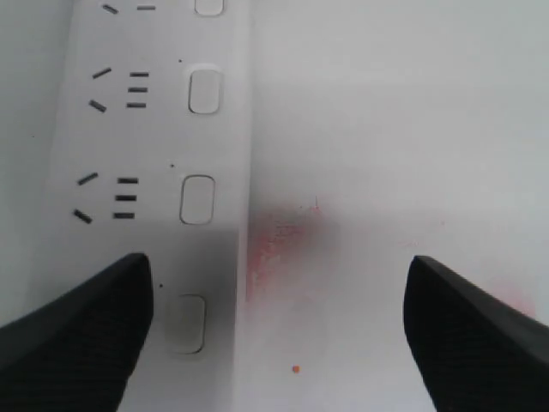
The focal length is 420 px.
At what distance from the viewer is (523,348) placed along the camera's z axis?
71 millimetres

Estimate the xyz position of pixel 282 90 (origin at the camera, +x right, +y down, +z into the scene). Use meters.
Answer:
(0.004, -0.045, 0.193)

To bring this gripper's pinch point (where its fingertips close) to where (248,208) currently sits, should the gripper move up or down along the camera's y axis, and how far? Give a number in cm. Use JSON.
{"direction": "up", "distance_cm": 2.6}

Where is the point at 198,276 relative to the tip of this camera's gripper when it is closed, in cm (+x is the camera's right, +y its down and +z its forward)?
(-2.7, -0.4, 2.4)

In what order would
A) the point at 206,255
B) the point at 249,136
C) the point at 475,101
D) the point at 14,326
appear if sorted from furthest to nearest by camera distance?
the point at 475,101, the point at 249,136, the point at 206,255, the point at 14,326

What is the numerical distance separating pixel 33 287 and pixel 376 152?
0.142m

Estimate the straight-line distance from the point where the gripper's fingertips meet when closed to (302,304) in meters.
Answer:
0.054

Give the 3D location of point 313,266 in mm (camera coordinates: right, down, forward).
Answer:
(16, 32, 175)

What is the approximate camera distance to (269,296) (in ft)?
0.563

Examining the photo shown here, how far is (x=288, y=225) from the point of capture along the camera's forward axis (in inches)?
7.03

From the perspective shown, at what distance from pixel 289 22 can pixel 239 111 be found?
0.067 metres

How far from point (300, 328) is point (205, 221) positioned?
6.0 centimetres

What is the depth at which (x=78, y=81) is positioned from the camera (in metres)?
0.163

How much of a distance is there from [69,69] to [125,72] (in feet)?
0.074

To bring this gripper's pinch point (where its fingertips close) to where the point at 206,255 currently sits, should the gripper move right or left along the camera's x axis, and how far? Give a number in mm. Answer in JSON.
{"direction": "left", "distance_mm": 25}

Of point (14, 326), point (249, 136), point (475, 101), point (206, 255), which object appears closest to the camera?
point (14, 326)

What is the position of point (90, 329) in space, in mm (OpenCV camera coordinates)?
(-37, 28, 86)

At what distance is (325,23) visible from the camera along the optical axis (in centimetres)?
20.1

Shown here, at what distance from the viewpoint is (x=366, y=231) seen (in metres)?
0.178

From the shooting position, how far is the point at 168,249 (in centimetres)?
14.6

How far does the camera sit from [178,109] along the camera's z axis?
15.9 centimetres

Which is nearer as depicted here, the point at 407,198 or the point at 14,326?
the point at 14,326

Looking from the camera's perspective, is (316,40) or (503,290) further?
(316,40)

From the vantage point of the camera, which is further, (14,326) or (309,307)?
(309,307)

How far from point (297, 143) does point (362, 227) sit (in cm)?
4.6

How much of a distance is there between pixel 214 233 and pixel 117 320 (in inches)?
2.10

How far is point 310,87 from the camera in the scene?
193 millimetres
